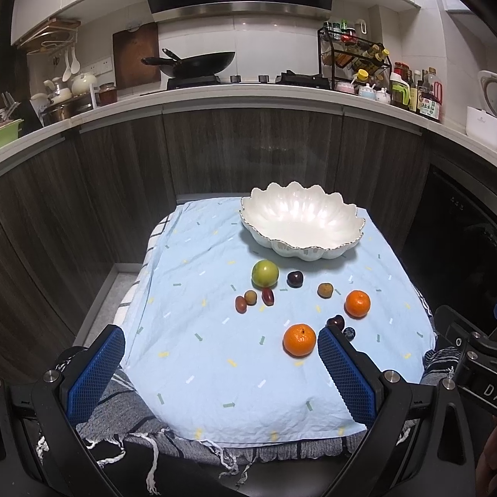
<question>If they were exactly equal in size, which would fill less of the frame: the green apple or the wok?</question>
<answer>the wok</answer>
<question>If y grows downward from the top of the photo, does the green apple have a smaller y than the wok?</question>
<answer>no</answer>
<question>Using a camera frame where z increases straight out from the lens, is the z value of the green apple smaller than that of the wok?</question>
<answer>yes</answer>
